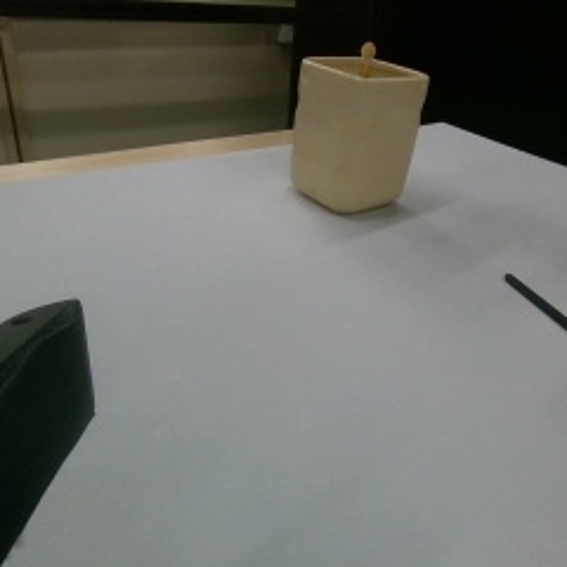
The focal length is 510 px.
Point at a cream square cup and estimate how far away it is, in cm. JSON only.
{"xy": [357, 133], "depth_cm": 38.4}
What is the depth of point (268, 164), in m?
0.512
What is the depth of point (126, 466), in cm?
20.2
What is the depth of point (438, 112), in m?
1.213
